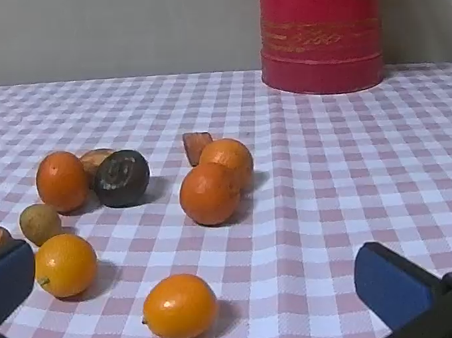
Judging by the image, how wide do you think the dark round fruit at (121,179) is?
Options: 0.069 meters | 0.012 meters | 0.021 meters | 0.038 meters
0.038 meters
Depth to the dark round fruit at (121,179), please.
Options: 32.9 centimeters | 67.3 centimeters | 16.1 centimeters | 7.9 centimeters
32.9 centimeters
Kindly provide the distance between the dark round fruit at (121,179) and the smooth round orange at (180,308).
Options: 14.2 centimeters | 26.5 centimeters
14.2 centimeters
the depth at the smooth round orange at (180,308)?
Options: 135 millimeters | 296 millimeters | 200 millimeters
200 millimeters
